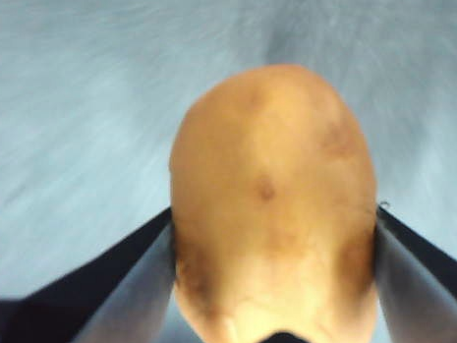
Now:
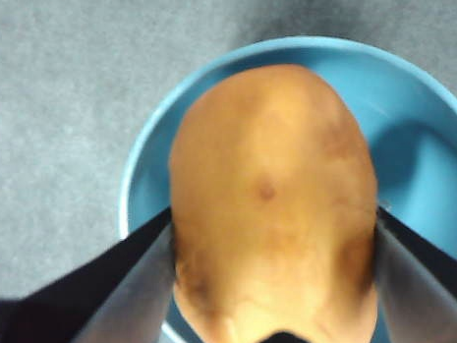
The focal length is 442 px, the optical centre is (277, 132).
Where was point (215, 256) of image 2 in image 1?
moved
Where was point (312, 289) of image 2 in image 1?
moved
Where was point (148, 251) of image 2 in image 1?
on the gripper
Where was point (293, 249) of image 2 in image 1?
moved
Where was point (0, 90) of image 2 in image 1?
out of view
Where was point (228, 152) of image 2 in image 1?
moved
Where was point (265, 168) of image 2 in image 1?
moved
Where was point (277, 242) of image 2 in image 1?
moved
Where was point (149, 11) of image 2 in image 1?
out of view
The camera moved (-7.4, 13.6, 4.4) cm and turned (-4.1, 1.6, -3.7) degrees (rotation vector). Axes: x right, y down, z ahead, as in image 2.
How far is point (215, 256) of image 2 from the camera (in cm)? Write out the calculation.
Same point in image 1: it moved, so can't triangulate
Depth by eye ≈ 9.9 cm
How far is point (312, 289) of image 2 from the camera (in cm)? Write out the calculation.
Same point in image 1: it moved, so can't triangulate
Depth by eye ≈ 9.6 cm
